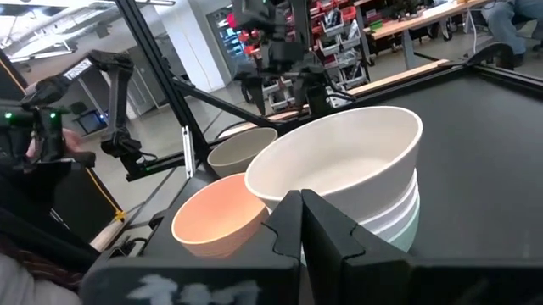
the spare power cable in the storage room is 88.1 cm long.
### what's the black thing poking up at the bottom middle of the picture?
it's the closed jaws of a gripper.

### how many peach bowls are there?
there's just one peach bowl.

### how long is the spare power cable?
the spare power cable is 88.1 cm long.

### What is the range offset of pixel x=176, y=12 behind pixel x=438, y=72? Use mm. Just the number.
3116

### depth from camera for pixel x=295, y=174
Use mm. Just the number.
331

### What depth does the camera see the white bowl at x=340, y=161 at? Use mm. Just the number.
333

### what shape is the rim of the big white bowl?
round, like a circle

